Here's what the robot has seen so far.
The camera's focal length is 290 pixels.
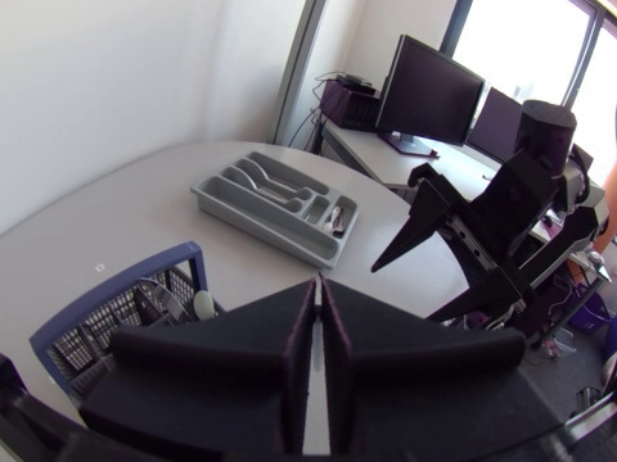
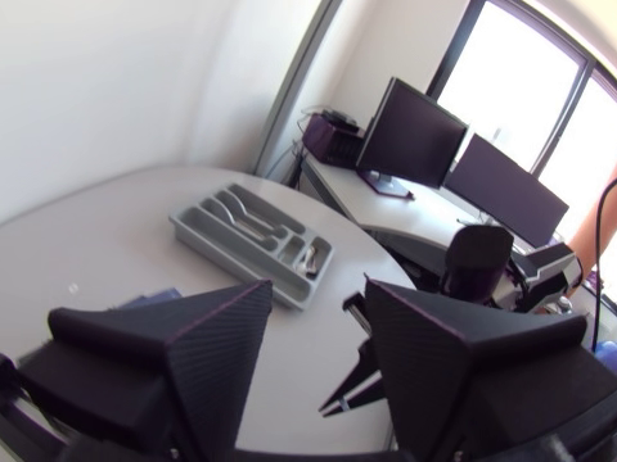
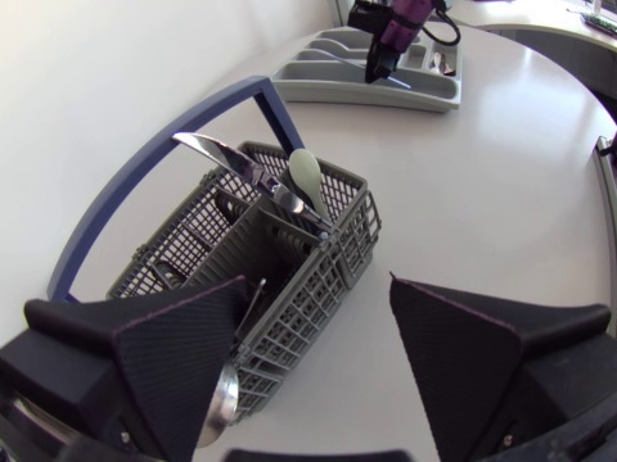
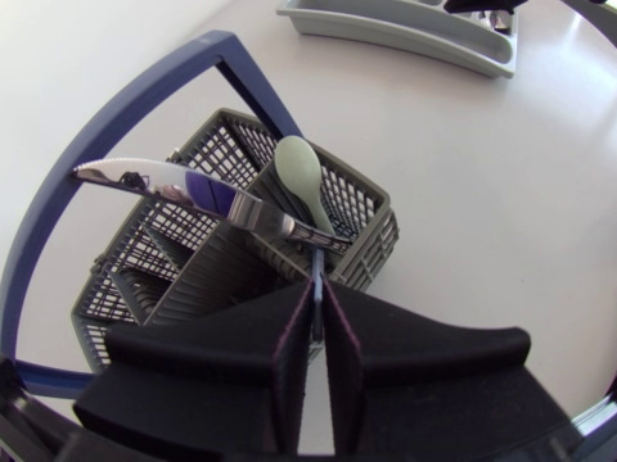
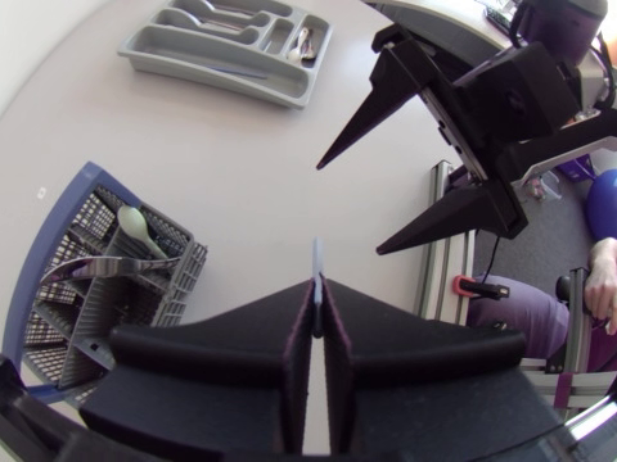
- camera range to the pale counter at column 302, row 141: 445 mm
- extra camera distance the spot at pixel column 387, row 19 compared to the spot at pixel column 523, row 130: 514 mm
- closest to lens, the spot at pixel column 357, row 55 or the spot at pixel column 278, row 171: The spot at pixel column 278, row 171
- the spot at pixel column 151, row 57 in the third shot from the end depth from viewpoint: 526 mm
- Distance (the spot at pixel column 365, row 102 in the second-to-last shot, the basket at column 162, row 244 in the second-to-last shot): 268 mm
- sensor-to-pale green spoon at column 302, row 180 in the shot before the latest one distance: 160 mm
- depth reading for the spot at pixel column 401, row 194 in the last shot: 464 mm
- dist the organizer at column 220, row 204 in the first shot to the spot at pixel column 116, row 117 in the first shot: 392 mm
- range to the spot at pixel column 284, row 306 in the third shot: 192 mm
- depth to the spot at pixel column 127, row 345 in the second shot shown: 38 mm
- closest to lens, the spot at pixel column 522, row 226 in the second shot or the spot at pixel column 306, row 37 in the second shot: The spot at pixel column 306, row 37 in the second shot
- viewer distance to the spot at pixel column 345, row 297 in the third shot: 294 mm
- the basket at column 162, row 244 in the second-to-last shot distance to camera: 200 mm
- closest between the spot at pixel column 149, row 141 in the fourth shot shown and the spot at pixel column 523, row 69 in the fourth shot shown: The spot at pixel column 523, row 69 in the fourth shot shown
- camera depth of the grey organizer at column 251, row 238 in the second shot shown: 718 mm
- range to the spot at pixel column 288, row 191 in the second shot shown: 1049 mm
